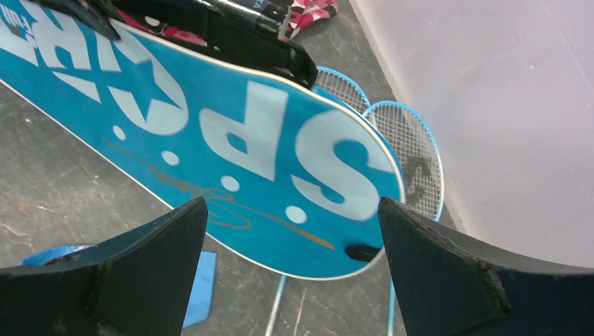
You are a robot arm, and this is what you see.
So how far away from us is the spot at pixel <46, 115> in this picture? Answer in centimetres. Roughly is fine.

38 centimetres.

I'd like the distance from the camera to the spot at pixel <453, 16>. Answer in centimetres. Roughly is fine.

About 45 centimetres.

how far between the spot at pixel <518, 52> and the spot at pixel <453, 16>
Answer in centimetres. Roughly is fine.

Roughly 11 centimetres.

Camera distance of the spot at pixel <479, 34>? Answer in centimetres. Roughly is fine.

It's 42 centimetres away.

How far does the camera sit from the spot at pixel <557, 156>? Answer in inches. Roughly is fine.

I'd say 15 inches.

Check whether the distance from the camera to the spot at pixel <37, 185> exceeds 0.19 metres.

yes

